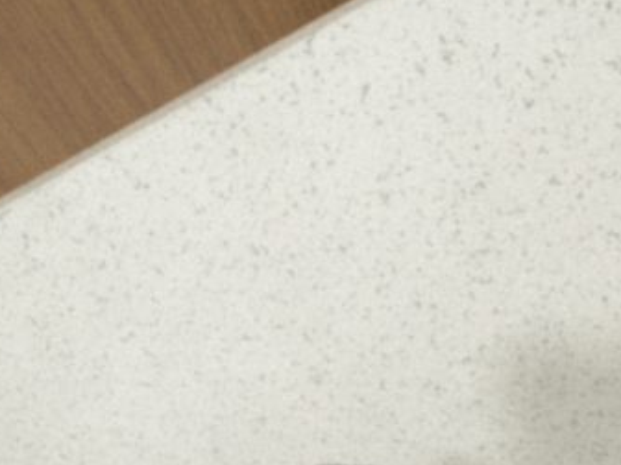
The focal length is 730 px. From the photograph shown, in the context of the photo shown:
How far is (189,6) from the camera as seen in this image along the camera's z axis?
1058 millimetres

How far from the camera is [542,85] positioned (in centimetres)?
22.7

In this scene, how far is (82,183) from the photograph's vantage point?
25.1cm

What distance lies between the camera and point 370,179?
24.3 cm

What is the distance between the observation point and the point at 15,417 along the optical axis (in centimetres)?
29.8

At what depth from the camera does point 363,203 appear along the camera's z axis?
0.247 meters

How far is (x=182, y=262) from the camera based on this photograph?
26.1cm

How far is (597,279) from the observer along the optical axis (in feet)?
0.830

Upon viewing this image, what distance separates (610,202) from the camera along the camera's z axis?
0.241m
